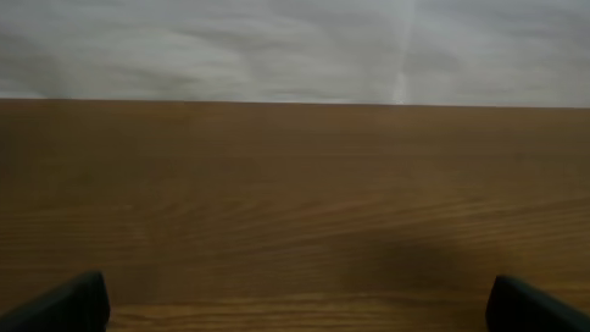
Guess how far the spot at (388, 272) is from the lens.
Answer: approx. 13.5 in
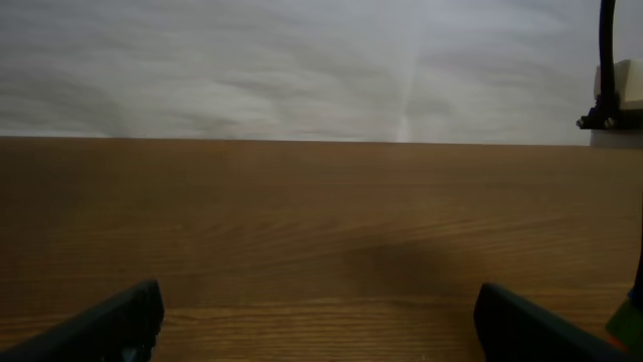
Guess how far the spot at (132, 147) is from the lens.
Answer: approx. 22.2 in
